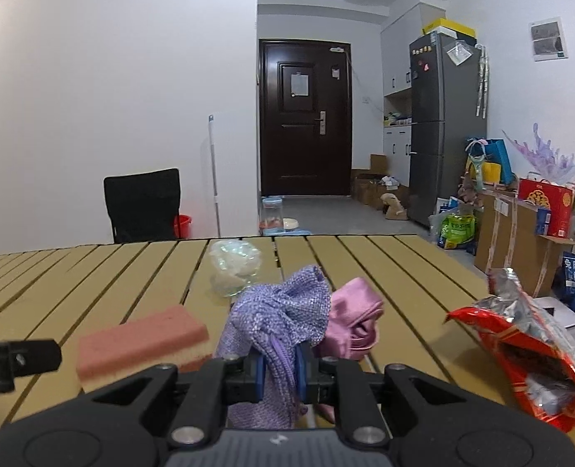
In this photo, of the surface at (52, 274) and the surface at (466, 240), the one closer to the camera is the surface at (52, 274).
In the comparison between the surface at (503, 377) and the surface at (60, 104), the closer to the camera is the surface at (503, 377).
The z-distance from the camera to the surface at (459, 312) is 8.2 inches.
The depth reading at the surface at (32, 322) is 10.4 inches.
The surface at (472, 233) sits 81.0 inches from the camera.
